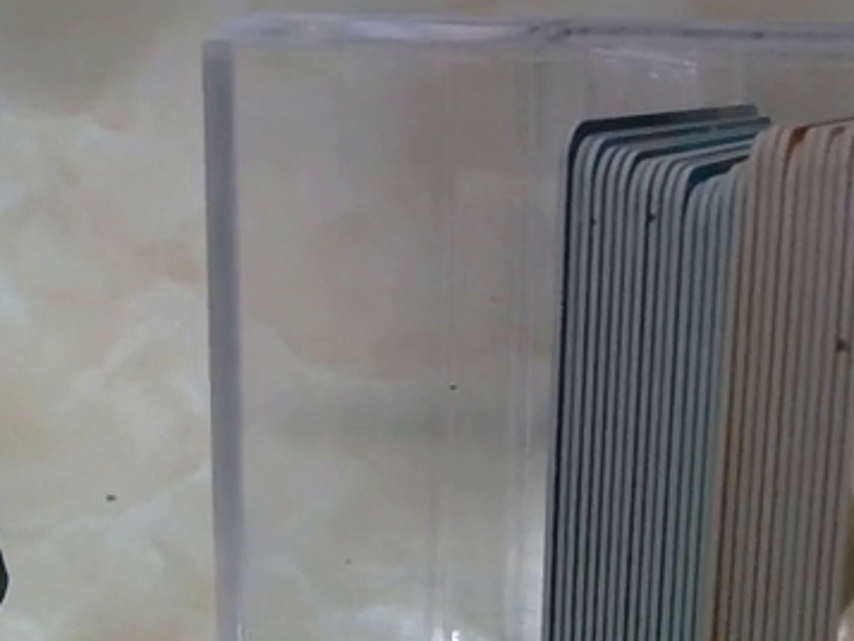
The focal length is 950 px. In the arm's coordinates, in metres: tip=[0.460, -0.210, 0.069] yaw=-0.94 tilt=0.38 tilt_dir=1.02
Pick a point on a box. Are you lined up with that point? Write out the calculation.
Box: pixel (388, 154)
Going straight down, the gripper lands at: (501, 383)
Gap right in the image ≈ -0.018 m
Gap up in the image ≈ 0.035 m
Image right, in the arm's axes = (cos(yaw), sin(yaw)) = (cos(-0.94), sin(-0.94)) = (0.590, -0.808)
Image up, in the arm's axes = (-sin(yaw), cos(yaw)) = (0.808, 0.590)
Move = gap right × image right + gap up × image up = -0.018 × (0.590, -0.808) + 0.035 × (0.808, 0.590) = (0.018, 0.035) m
Goal = tip + move = (0.460, -0.210) + (0.018, 0.035) = (0.478, -0.175) m
Length of the move = √(0.018² + 0.035²) = 0.039 m
Lined up (within 0.02 m)? 0.039 ≥ 0.02, so no
